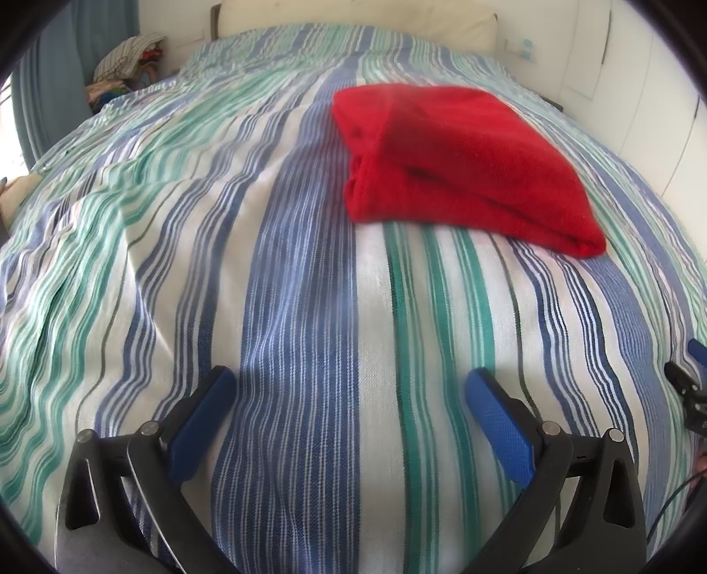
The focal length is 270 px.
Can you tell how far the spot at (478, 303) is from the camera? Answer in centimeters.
11.0 cm
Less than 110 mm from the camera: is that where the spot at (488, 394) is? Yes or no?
yes
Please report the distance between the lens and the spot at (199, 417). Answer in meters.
0.069 m
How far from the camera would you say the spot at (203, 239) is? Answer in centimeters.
12.3 cm
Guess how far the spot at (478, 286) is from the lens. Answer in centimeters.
11.5 cm
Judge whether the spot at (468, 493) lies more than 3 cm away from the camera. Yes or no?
yes
